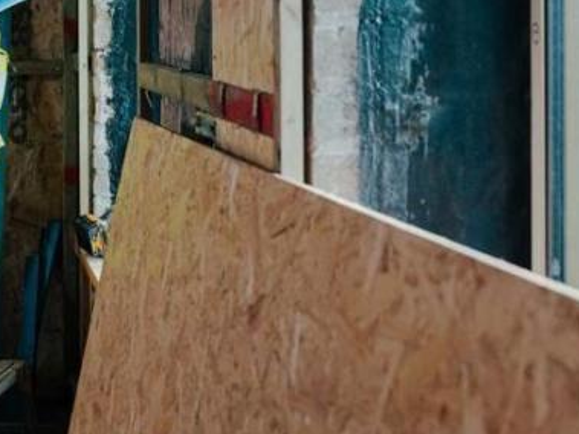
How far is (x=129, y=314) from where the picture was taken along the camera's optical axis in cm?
267

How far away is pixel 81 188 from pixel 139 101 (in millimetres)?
1311

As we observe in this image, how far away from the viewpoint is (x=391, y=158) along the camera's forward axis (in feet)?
6.76

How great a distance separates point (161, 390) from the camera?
7.33 feet

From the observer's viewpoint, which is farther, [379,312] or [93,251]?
[93,251]

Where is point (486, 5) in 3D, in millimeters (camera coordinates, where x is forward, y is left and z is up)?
(2041, -342, 367)

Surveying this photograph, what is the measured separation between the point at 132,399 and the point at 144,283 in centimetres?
27

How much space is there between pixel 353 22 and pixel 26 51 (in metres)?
3.77

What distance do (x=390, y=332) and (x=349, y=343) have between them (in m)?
0.12

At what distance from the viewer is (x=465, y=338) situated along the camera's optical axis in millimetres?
1106

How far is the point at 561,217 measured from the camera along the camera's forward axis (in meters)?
2.05

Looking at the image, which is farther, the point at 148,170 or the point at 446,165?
the point at 148,170

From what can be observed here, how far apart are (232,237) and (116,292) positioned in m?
0.96

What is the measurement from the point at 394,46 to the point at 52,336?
3931mm

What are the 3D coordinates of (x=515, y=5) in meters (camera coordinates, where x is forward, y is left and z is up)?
(2.05, -0.39, 0.37)

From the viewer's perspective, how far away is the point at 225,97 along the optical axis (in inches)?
100

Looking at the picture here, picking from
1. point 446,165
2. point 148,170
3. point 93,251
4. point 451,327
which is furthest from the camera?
point 93,251

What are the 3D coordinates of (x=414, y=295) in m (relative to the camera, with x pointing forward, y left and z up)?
(1.23, -0.13, -0.08)

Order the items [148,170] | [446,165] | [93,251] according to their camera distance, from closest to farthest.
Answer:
[446,165], [148,170], [93,251]

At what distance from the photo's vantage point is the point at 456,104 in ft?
6.76

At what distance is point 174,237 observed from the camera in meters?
2.42

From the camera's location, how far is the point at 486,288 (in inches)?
42.4
